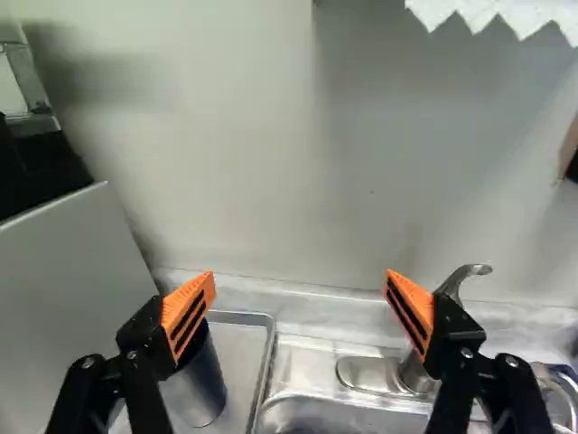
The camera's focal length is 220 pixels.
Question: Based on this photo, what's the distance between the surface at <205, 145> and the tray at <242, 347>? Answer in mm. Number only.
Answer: 374

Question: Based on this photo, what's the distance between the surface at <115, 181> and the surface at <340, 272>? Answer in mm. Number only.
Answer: 446

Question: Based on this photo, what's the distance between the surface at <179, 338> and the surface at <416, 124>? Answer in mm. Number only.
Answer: 335

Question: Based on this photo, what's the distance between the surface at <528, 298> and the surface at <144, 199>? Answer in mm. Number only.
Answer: 734

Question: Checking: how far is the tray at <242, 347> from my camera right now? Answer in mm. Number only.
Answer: 422

